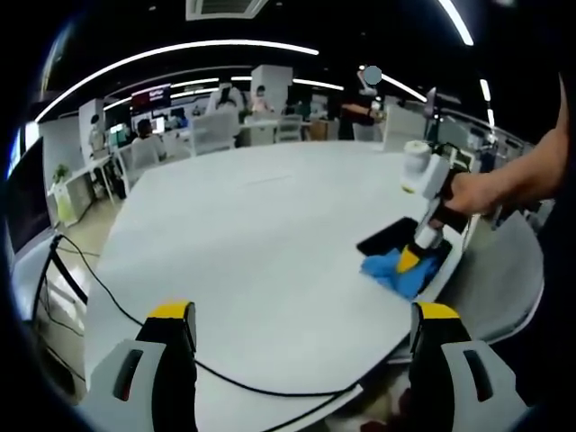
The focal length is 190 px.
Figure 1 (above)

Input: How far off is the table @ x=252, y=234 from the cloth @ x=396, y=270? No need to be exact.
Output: About 29cm.
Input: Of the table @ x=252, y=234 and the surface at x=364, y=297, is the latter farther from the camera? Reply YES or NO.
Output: NO.
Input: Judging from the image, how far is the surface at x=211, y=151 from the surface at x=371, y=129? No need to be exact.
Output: About 169cm.
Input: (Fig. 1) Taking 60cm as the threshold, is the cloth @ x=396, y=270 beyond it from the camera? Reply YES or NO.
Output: NO.
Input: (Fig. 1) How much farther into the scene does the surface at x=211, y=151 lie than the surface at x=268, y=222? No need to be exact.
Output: About 139cm.
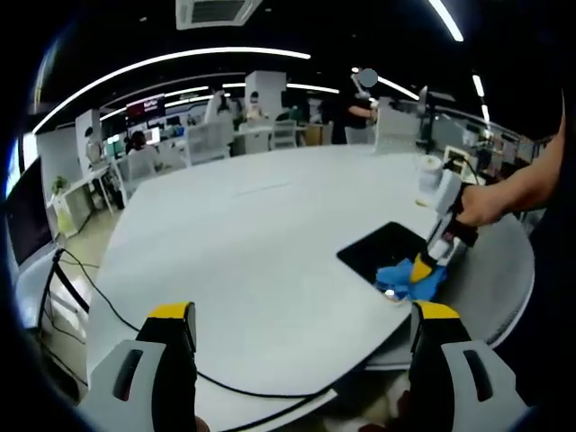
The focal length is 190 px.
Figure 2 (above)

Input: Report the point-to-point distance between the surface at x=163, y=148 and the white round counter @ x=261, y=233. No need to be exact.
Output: About 269cm.
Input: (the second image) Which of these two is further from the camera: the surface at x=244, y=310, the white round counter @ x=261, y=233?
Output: The white round counter @ x=261, y=233.
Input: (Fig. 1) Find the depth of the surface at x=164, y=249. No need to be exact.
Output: About 33cm.
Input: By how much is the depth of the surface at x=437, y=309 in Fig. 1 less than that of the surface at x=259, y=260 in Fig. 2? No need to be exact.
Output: 28cm.
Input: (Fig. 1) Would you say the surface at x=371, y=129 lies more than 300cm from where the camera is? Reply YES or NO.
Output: NO.
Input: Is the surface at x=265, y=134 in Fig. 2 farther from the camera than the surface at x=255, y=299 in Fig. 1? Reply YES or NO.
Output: YES.
